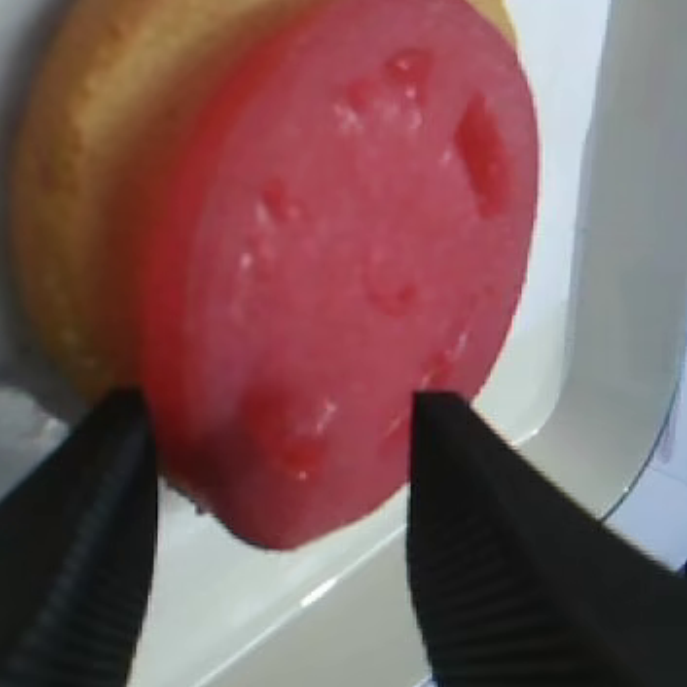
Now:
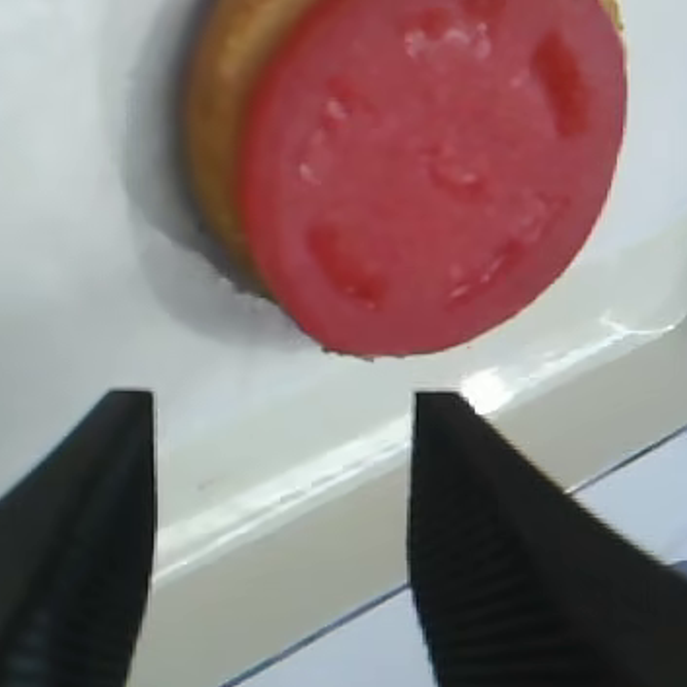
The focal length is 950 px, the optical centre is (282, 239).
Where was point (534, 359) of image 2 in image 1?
hidden
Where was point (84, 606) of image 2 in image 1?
on the gripper
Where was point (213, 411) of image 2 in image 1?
hidden
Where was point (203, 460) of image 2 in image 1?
hidden
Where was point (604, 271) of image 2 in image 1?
hidden
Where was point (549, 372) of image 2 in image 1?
hidden
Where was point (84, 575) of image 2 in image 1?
on the gripper
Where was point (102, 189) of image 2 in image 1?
out of view
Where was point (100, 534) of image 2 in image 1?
on the gripper
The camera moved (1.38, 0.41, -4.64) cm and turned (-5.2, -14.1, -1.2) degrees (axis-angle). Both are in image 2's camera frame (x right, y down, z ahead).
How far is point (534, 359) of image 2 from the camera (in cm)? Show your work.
Match in image 1: hidden, so can't triangulate
Depth ≈ 25.2 cm
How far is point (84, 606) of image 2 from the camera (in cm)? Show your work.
Match in image 1: it moves with the camera, so can't triangulate
Depth ≈ 8.3 cm
